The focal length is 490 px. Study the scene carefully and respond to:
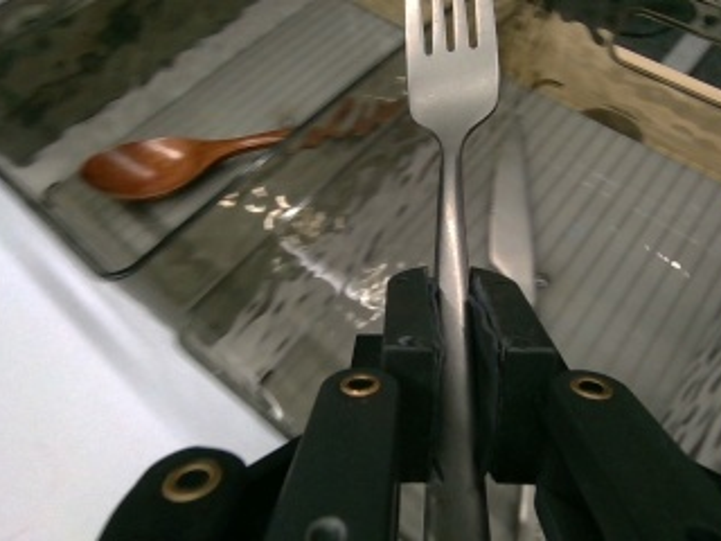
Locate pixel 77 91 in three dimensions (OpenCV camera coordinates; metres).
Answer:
(-0.158, -0.101, 0.286)

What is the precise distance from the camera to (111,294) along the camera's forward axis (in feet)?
0.85

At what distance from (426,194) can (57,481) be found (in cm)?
21.4

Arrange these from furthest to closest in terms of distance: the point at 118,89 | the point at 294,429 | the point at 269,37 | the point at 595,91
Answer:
1. the point at 269,37
2. the point at 118,89
3. the point at 595,91
4. the point at 294,429

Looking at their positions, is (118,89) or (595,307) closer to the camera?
(595,307)

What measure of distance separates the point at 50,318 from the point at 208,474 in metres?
0.24

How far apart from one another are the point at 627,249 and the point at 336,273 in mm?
147

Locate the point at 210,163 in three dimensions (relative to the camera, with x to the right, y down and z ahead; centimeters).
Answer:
(-8.2, -5.9, 27.8)

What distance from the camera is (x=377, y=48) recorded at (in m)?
0.33

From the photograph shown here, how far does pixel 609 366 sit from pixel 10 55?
0.33 meters

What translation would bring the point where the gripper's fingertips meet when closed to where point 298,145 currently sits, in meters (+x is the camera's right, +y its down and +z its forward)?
(-0.042, -0.056, 0.085)

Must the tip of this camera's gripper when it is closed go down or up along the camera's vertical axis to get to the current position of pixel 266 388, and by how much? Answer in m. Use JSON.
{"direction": "down", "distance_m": 0.047}

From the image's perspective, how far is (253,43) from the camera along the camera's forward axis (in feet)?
1.12

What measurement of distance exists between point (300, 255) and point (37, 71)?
0.17 meters

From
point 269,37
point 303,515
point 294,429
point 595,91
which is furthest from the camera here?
point 269,37

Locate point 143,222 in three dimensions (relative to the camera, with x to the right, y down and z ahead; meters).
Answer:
(-0.118, -0.026, 0.276)

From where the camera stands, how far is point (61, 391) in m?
0.24

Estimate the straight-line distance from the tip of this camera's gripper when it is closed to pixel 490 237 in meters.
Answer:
0.15

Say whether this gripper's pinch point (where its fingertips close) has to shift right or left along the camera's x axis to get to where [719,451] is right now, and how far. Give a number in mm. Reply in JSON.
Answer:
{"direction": "right", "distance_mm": 86}

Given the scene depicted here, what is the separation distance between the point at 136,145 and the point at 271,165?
126 mm

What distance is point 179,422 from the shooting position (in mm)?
221

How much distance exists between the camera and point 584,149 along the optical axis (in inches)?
10.63

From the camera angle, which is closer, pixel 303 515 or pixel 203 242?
pixel 303 515

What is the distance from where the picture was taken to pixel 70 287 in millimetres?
263

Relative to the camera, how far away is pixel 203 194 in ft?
0.92

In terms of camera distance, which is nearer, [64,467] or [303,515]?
[303,515]

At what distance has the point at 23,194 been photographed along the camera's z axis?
298 millimetres
